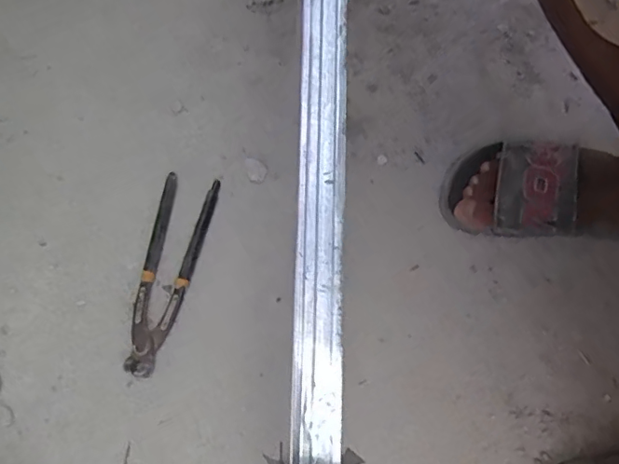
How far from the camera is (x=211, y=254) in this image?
1.874ft

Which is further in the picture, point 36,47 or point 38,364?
point 36,47

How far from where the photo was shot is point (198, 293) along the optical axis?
0.556 m

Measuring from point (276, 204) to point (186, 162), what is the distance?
0.116m

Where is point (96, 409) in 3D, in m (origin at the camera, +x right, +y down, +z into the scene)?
(-0.208, 0.173, 0.526)

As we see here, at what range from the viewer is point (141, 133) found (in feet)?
2.065

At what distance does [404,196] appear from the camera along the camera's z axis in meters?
0.605

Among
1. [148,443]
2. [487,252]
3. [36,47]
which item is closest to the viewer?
[148,443]

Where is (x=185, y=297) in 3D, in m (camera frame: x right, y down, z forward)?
(-0.128, 0.068, 0.555)

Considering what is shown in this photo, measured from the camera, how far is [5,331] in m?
0.556

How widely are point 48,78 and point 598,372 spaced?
27.09 inches

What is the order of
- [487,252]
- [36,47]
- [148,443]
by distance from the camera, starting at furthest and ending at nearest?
1. [36,47]
2. [487,252]
3. [148,443]

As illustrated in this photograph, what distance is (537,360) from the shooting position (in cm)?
54.3

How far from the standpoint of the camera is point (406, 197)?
60.5 centimetres

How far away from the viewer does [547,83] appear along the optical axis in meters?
0.657

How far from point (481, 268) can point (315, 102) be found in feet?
0.939

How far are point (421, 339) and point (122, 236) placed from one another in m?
0.336

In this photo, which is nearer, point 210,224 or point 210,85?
point 210,224

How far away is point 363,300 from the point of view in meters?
0.554

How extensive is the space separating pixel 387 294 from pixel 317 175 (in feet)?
0.709

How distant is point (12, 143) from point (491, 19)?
60.7cm

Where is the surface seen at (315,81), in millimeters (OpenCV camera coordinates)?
(5, -112, 402)

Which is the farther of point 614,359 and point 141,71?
point 141,71
